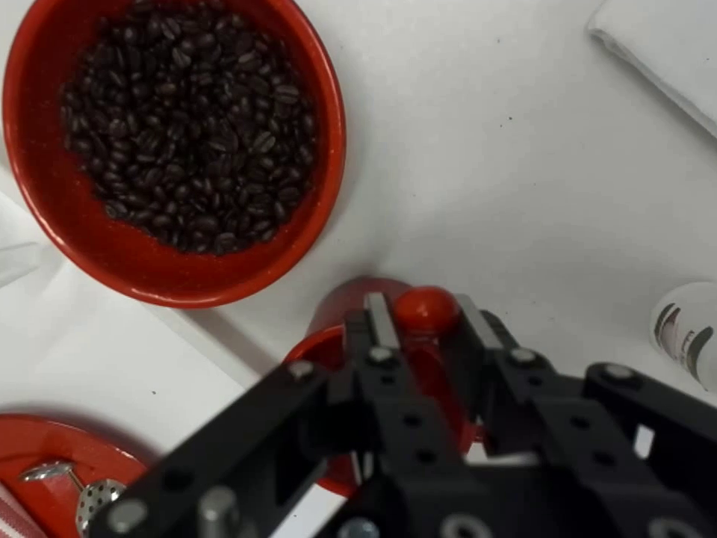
Tell me how far into the scene the folded cloth seen at <711, 66> sits, measured from the camera. Use meters.
0.247 m
From the surface at <559, 214>, how far is the folded cloth seen at <711, 66>? Use meters.
0.086 m
Say the depth of the surface at <452, 450>. Use meters.
0.093 m
What's the depth to the surface at <666, 352>? Use meters.
0.285 m
From where this photo was taken, how far away is the surface at <51, 137>? Use meters.
0.266 m
Is the surface at <559, 214> less than 0.1 m away from where the picture was taken? Yes or no?
no
